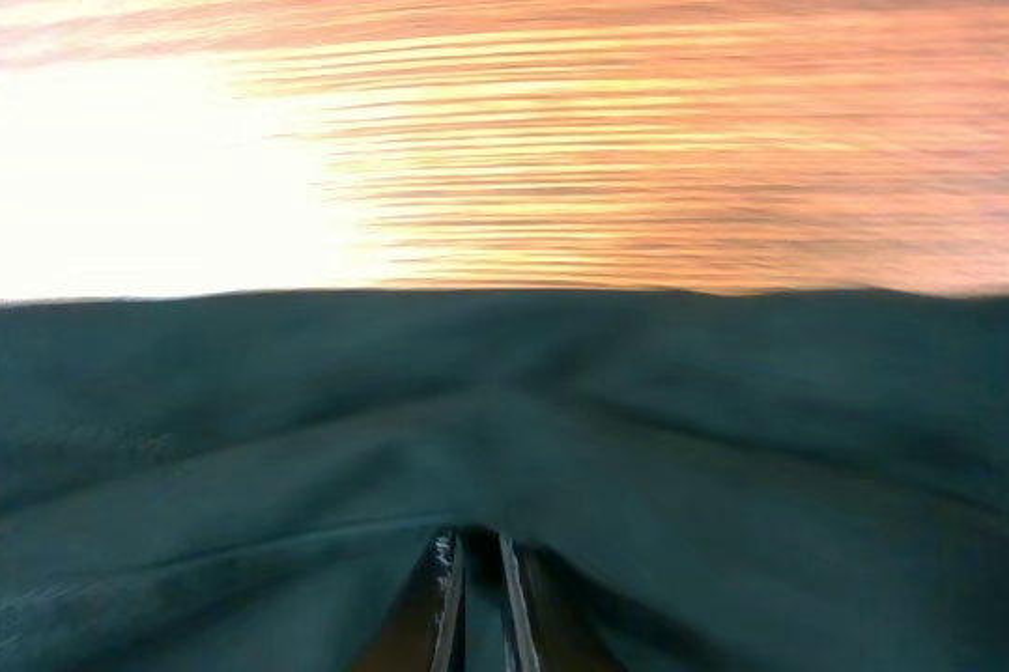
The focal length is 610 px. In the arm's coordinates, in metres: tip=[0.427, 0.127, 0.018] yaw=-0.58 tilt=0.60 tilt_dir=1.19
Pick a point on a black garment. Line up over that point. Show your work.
Black garment: at (195, 463)
Spot straight below the gripper: (515, 524)
Error right in the picture: about -0.077 m
Error up in the picture: about 0.010 m
Picture right, in the arm's axes = (cos(yaw), sin(yaw)) = (cos(-0.58), sin(-0.58)) = (0.836, -0.548)
Picture up, in the arm's axes = (-sin(yaw), cos(yaw)) = (0.548, 0.836)
Move = error right * picture right + error up * picture up = -0.077 * (0.836, -0.548) + 0.010 * (0.548, 0.836) = (-0.059, 0.051) m
Target = tip + move = (0.427, 0.127) + (-0.059, 0.051) = (0.368, 0.178) m
Length of the move = sqrt((-0.059)^2 + 0.051^2) = 0.078 m
Already lined up (within 0.02 m)? 0.078 >= 0.02, so no
